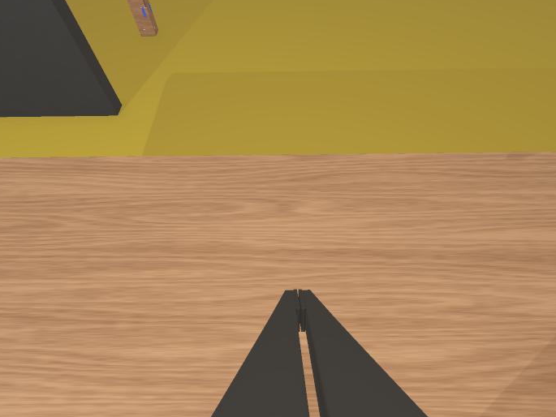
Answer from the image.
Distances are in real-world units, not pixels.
The straight-line distance between pixel 3,337 and pixel 536,204 is 55.7 centimetres.
The straight-line distance between pixel 340,318 and pixel 47,124 is 216.3 centimetres.
The straight-line distance between pixel 200,385 and pixel 397,92 is 202.9 centimetres.
From the viewpoint of this photo, pixel 362,133 is 173.1 centimetres away.
Of pixel 200,385 and pixel 536,204, the one farther from the camera is pixel 536,204.
